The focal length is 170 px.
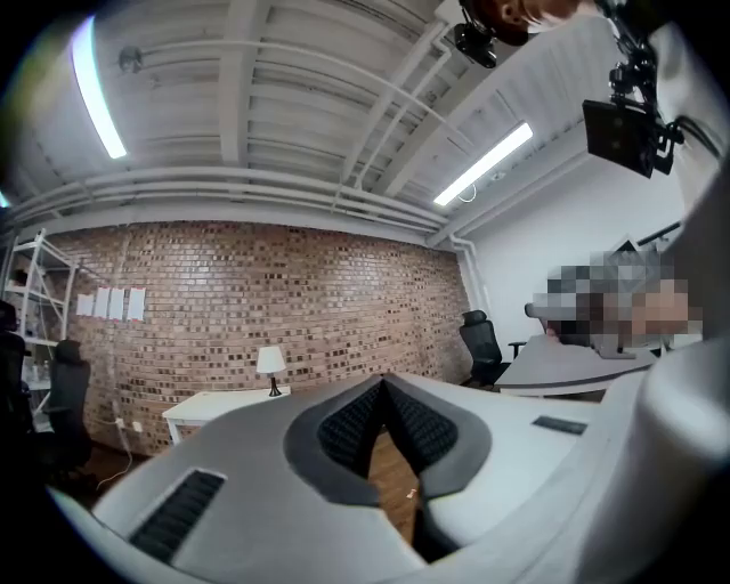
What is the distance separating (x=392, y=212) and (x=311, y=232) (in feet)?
3.189

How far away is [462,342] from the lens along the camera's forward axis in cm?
241.5

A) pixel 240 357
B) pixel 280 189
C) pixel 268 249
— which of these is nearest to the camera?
pixel 240 357

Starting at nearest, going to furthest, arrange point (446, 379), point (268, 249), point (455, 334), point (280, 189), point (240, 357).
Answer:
point (240, 357) < point (280, 189) < point (268, 249) < point (446, 379) < point (455, 334)

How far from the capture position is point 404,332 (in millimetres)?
1971

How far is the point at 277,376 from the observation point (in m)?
1.246

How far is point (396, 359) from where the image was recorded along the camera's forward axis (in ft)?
5.963

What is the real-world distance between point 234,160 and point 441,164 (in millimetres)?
2152

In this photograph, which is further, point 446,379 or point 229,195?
point 446,379

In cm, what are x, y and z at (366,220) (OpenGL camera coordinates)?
(-8.8, 88.2, -220.2)

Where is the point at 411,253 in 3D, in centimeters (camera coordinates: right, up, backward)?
(54.4, 47.6, -241.9)

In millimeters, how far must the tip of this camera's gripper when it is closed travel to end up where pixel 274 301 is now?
1585

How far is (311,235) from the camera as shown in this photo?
1.775 m

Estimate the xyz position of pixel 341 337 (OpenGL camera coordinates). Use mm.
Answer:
(-308, -490, -1618)

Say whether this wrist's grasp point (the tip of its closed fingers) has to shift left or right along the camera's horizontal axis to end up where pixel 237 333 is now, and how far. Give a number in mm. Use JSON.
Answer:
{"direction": "left", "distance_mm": 1139}

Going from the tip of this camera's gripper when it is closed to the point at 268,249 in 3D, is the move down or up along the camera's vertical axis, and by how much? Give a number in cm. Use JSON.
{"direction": "up", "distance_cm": 42.1}

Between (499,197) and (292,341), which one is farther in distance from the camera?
(499,197)

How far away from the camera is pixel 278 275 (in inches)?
58.91

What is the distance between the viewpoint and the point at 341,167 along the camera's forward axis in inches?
65.56

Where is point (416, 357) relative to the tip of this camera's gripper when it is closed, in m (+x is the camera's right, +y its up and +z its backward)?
(0.516, -0.802, -1.843)

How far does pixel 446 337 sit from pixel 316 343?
5.768 ft

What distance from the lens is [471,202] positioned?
6.551 feet

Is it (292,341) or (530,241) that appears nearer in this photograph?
(292,341)

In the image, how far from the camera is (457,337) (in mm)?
2403

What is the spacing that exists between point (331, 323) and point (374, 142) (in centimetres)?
184.8

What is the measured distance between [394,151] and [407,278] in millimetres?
1531

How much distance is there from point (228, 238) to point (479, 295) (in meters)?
3.291
